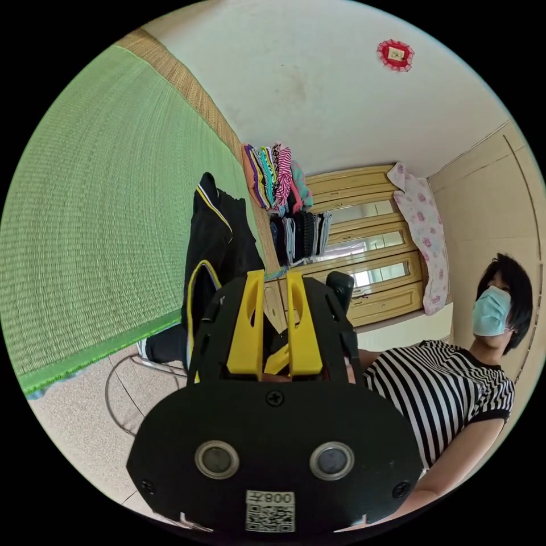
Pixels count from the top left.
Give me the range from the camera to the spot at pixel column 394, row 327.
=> 59.0 inches
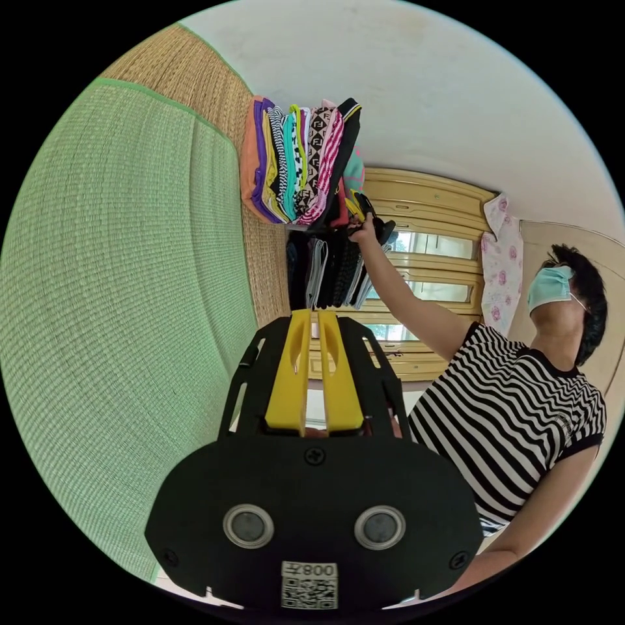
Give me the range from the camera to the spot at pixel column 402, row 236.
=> 44.3 inches
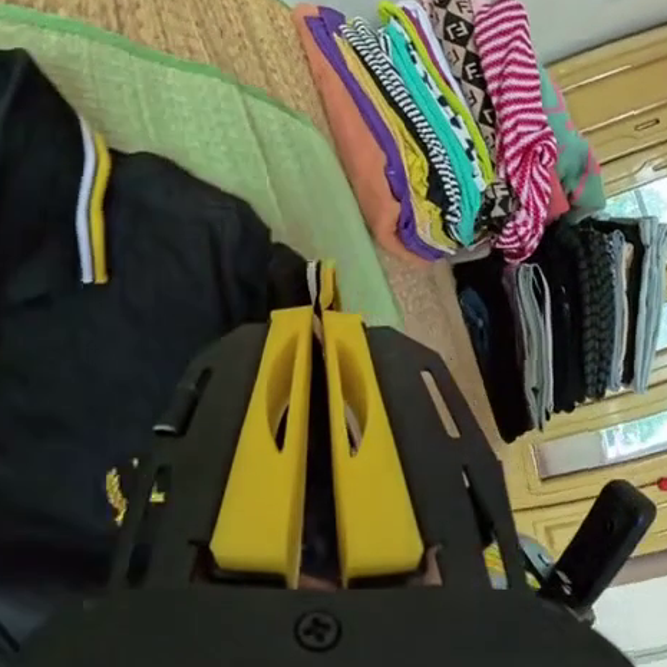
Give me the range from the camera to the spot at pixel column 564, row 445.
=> 48.2 inches
